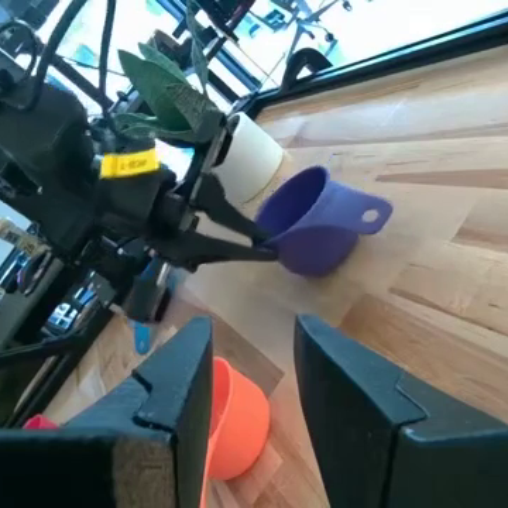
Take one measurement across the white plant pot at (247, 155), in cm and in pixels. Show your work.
Real span ≈ 6.7 cm
Opposite edges: (226, 153), (274, 174)
Apparent span = √((274 − 226)² + (174 − 153)²) = 52 px
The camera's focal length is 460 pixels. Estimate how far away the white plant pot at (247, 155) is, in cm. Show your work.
Distance = focal length × real span ÷ apparent span = 460 × 6.7 ÷ 52 = 59.3 cm
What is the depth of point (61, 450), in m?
0.034
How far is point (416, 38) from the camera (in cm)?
46.3
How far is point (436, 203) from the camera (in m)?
0.325
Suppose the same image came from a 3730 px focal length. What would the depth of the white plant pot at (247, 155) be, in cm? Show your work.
Distance = focal length × real span ÷ apparent span = 3730 × 6.7 ÷ 52 = 480.6 cm
